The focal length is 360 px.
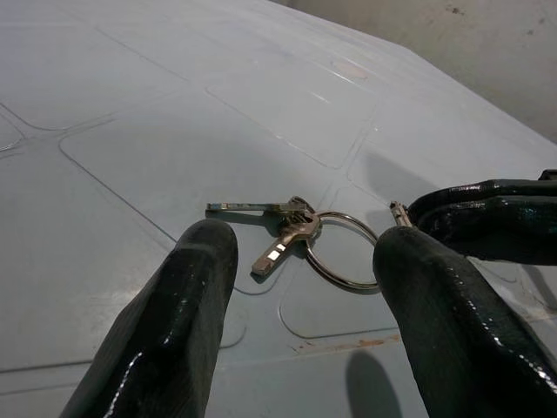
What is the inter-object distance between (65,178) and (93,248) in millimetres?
35

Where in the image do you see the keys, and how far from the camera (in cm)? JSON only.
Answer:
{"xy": [301, 229], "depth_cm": 14.3}

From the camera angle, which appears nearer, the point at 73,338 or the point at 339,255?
the point at 73,338

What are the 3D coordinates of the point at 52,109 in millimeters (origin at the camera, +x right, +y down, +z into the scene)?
(-102, -44, 153)

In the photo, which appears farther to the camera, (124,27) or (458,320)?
(124,27)

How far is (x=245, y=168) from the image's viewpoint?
6.68 inches

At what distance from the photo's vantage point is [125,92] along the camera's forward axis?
188 mm

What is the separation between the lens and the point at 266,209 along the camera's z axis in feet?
0.47

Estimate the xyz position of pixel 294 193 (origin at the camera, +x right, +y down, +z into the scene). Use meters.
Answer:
(0.005, -0.007, 0.168)

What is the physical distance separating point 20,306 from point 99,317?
1.8 cm

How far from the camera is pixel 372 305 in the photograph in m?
0.13

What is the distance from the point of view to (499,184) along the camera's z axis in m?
0.15

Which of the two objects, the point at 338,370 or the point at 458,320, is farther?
the point at 338,370

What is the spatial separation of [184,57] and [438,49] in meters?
0.82

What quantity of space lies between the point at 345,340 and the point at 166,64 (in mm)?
213

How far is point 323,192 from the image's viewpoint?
0.586ft

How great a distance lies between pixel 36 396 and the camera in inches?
2.98

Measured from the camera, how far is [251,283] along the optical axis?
12.1cm
